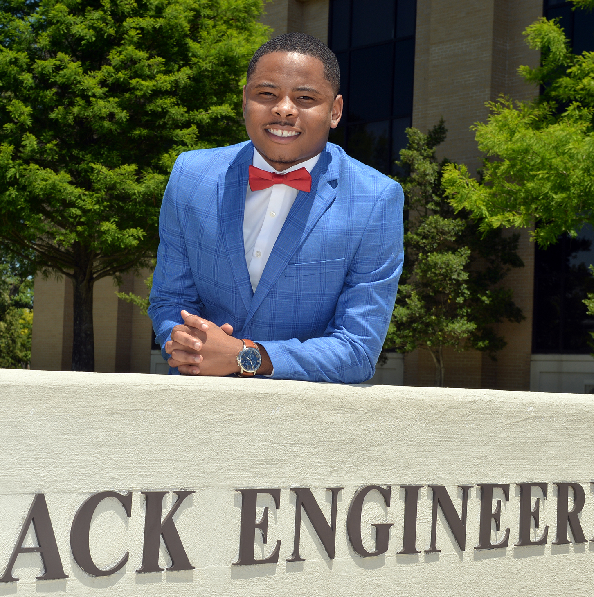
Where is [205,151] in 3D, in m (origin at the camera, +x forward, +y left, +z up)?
(3.02, 0.37, 0.59)

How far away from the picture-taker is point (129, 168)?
15.7 metres

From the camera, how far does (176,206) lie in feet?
9.42

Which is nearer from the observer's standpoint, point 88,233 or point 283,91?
point 283,91

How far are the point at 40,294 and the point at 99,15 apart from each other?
62.6ft

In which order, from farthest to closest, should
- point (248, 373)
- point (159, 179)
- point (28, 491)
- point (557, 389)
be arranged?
point (557, 389)
point (159, 179)
point (248, 373)
point (28, 491)

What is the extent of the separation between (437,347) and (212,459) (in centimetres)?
1839

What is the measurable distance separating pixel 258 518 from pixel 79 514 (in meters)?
0.59

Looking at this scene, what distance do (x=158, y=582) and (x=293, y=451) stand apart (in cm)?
60

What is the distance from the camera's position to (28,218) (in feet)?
52.2

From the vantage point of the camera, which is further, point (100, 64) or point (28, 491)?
point (100, 64)

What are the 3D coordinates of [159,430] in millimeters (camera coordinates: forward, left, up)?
(2348, 431, -415)

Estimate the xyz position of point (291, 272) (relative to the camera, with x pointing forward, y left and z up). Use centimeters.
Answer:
(273, 2, 9)

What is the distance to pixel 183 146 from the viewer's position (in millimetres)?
16469

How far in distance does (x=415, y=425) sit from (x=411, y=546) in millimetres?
435

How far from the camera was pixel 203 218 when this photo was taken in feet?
9.17

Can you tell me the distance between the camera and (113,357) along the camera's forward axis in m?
29.4

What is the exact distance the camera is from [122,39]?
1631 cm

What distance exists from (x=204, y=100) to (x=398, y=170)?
315 inches

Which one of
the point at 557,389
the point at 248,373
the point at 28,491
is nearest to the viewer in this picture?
the point at 28,491

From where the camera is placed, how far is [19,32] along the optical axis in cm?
1619

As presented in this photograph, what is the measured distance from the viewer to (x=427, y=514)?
277 cm

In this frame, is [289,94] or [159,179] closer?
[289,94]
